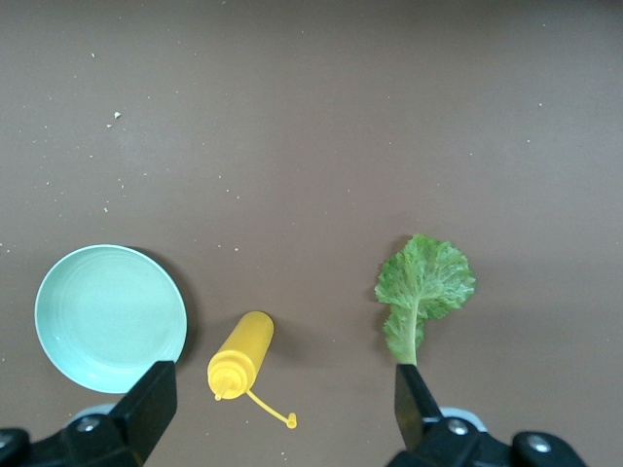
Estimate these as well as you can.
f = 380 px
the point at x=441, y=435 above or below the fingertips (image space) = below
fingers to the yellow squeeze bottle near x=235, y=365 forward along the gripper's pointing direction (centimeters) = 18.4
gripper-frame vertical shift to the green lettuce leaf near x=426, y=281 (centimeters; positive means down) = 3.4
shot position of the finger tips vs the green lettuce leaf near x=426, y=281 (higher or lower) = lower
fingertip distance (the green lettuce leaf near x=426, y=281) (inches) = 13.6
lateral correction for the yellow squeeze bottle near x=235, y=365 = left
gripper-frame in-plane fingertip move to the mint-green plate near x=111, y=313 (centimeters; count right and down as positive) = [-25.8, 8.4]
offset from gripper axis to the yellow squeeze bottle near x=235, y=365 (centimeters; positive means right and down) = [-6.2, 8.5]
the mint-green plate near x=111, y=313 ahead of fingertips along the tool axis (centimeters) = 33.3
